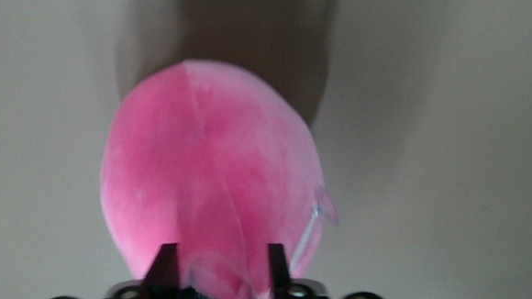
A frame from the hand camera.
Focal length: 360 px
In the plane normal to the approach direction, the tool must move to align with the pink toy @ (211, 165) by 0.2 inches to the left and 1.6 inches up.
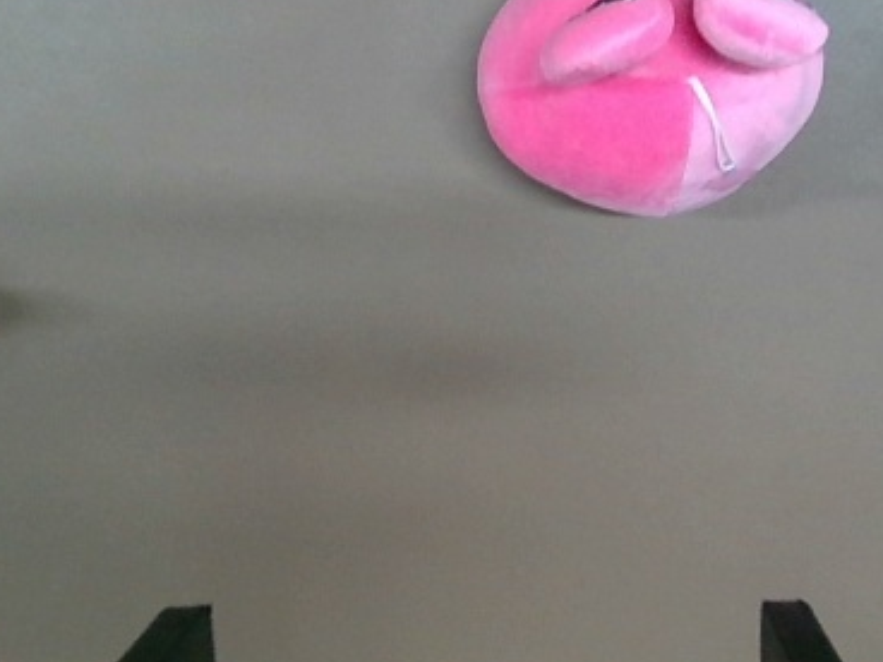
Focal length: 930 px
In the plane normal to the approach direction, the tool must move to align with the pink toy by 2.5 inches to the right and 5.1 inches up.
